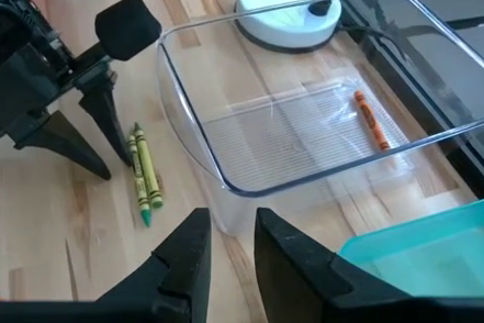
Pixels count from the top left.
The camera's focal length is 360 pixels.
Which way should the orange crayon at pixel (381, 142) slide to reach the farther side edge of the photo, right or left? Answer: left
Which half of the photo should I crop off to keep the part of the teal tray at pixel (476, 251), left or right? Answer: left
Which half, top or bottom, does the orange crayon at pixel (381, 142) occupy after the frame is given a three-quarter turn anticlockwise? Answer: bottom
